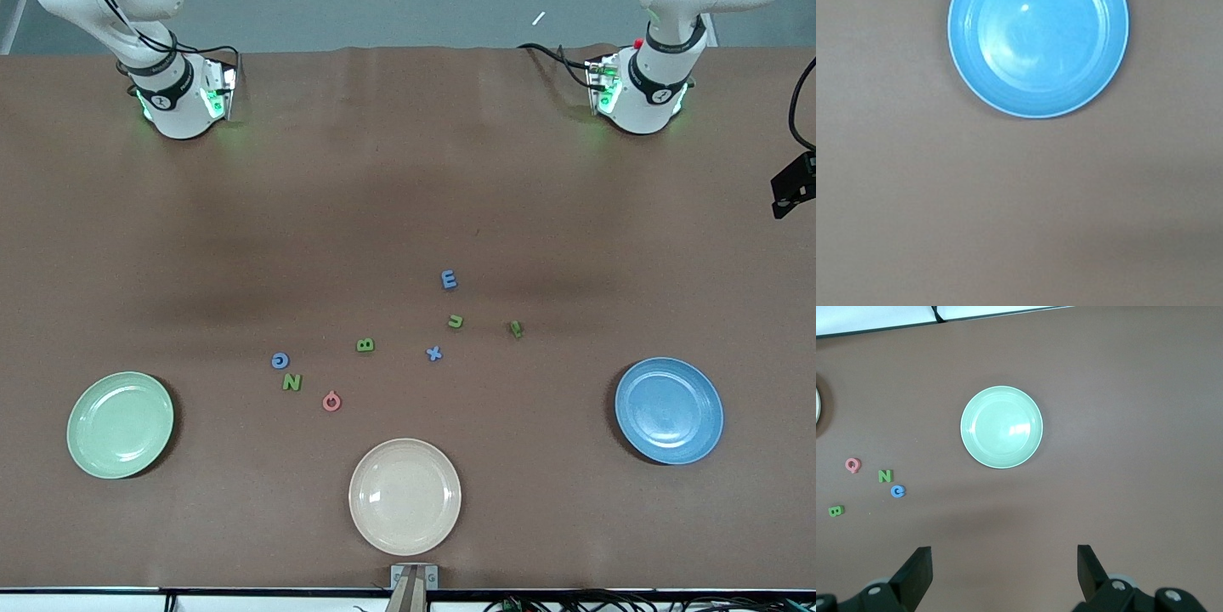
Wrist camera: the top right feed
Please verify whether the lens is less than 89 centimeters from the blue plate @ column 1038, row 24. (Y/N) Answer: Y
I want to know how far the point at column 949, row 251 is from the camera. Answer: 61.1 centimeters
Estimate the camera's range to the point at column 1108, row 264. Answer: 60.6 centimeters
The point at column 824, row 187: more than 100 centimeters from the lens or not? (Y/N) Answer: N
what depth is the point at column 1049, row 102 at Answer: 57.8 centimeters
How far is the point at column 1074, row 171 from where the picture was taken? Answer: 59.6 centimeters
